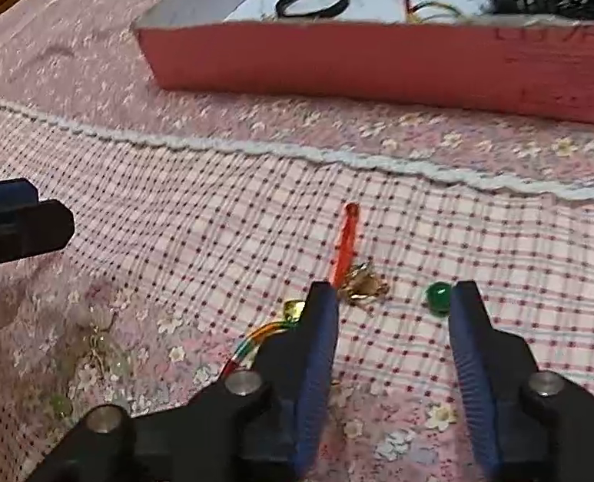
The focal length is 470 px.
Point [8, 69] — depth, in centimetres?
41.6 centimetres

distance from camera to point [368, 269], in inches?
6.5 inches

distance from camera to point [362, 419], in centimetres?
13.5 centimetres

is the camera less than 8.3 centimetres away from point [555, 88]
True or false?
False

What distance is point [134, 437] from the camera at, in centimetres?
7.4 centimetres

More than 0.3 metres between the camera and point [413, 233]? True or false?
False

